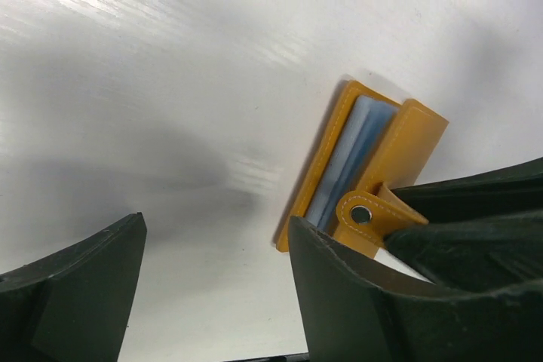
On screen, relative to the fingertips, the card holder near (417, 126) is higher.
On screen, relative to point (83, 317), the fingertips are higher.
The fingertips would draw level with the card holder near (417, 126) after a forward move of 0.043 metres.
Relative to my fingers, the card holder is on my right.
